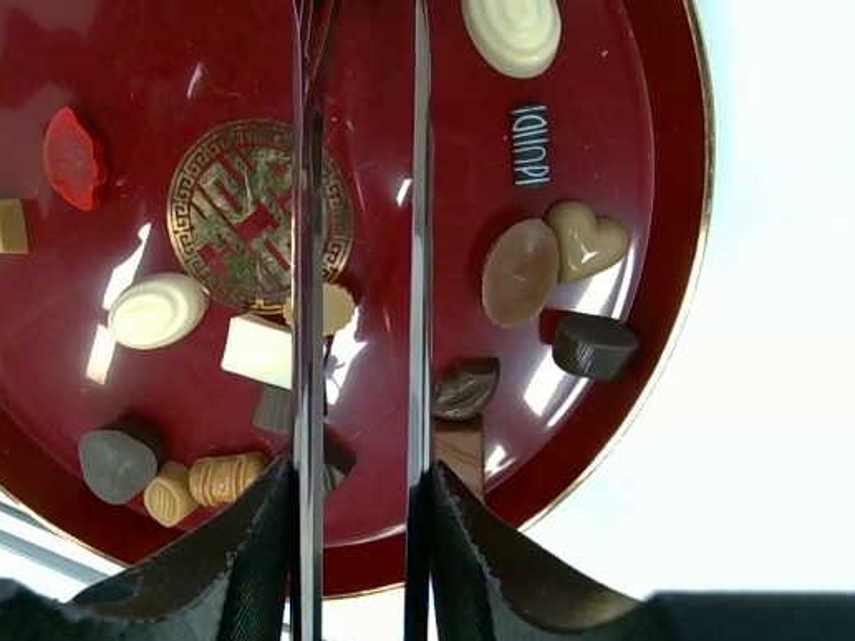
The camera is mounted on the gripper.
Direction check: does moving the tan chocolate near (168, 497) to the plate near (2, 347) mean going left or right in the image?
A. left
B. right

A

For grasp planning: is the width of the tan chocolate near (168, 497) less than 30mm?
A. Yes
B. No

A

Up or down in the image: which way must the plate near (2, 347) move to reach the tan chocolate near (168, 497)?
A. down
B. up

A

